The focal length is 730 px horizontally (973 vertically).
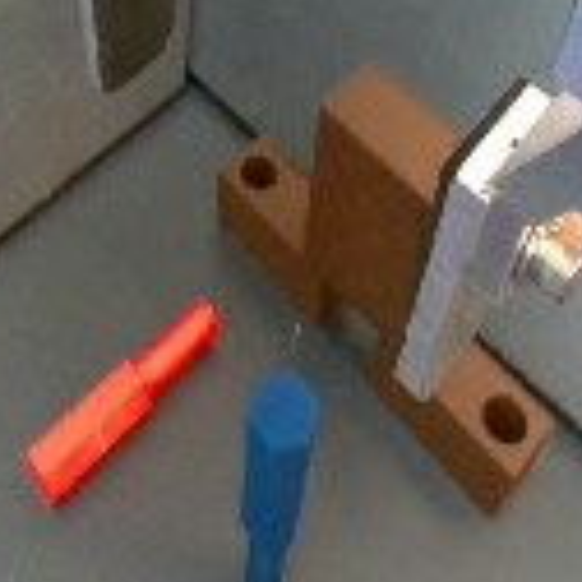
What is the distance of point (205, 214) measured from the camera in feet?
1.303

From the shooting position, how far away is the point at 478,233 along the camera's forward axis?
11.4 cm

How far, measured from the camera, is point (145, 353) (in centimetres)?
32.8

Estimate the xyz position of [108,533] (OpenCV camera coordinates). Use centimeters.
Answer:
(-7.8, 7.8, 30.2)

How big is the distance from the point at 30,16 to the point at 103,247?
0.330 feet

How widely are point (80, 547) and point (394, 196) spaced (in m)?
0.169

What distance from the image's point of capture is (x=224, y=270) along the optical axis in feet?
1.245

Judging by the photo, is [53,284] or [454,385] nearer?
[454,385]

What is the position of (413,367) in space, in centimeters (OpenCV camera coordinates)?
(2.2, 1.0, 13.4)

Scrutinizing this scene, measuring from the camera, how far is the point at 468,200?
0.369 feet

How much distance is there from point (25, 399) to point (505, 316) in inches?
9.06

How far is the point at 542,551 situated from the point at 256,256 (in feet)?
0.563

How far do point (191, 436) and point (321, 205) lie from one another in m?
0.098

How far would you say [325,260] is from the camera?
0.335 meters

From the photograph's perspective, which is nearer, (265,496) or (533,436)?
(265,496)

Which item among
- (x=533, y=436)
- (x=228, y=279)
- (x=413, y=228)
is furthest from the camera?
(x=228, y=279)

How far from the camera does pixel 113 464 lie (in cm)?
31.8

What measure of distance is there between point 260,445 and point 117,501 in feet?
0.382

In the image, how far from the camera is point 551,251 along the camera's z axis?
0.377ft

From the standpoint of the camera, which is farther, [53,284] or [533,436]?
[53,284]

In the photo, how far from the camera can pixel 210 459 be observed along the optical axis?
0.324m

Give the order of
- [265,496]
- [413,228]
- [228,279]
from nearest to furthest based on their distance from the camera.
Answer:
[265,496] < [413,228] < [228,279]

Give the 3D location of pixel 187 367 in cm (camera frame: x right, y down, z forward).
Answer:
(-5.1, 2.8, 34.7)
